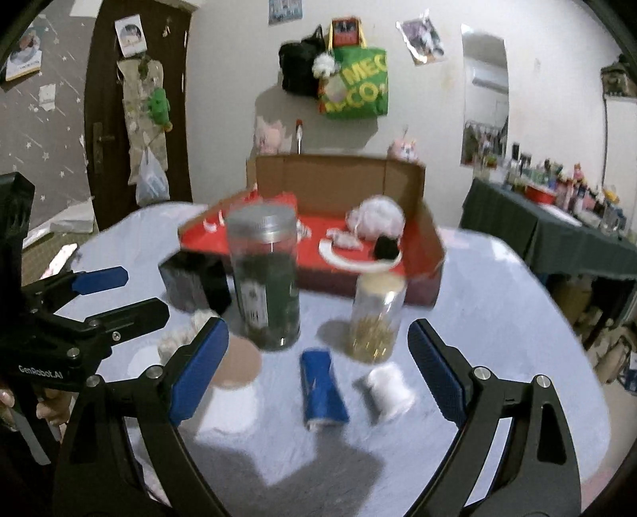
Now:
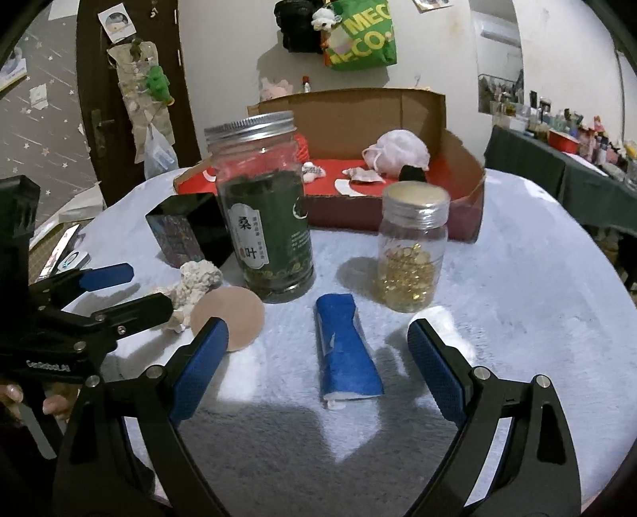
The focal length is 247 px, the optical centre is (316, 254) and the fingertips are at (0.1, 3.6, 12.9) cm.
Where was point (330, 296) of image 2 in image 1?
[312, 350]
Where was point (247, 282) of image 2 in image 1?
[247, 334]
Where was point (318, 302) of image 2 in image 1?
[303, 354]
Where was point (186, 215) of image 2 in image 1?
[198, 272]
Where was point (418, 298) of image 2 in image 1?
[378, 354]
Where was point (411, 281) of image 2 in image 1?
[373, 344]
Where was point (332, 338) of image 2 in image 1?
[314, 381]
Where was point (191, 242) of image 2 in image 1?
[199, 294]
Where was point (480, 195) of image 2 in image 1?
[439, 273]
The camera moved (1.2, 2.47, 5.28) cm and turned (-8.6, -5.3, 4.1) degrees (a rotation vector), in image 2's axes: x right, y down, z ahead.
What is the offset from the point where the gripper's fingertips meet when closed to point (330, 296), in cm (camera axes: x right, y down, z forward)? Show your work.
Same point in image 1: (312, 350)
Lens distortion: too large to triangulate
Estimated depth ≈ 16.0 cm
Right of the camera = (x − centre x) × depth ÷ focal length = (330 − 316) × 16.0 ÷ 247 = 0.9 cm
Down from the camera = (y − centre y) × depth ÷ focal length = (296 − 254) × 16.0 ÷ 247 = 2.7 cm
Offset = (right, down, depth) − fingertips = (0.9, 2.7, 16.0) − (0.1, 3.6, 12.9) = (0.8, -0.9, 3.1) cm
Between the fingers? no
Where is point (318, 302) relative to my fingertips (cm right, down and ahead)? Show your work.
Same point in image 1: (303, 354)
Lens distortion: small
Without the rotation = (303, 354) rotated by (8.6, 5.3, -4.1) degrees = (332, 313)
Parallax in x = 332 − 318 = 14 px
Pixels from centre = 332 − 316 = 16 px
Depth = (focal length × move right − pixels from centre × move ahead) ÷ parallax = (247 × 1.2 − 16 × 5.28) ÷ 14 = (296.4 − 84.48) ÷ 14 = 211.92 ÷ 14 = 15.1 cm
Right of the camera = (x − centre x) × depth ÷ focal length = (318 − 316) × 15.1 ÷ 247 = 0.1 cm
Down from the camera = (y − centre y) × depth ÷ focal length = (302 − 254) × 15.1 ÷ 247 = 2.9 cm
Offset = (right, down, depth) − fingertips = (0.1, 2.9, 15.1) − (0.1, 3.6, 12.9) = (0.0, -0.7, 2.2) cm
Between the fingers? no
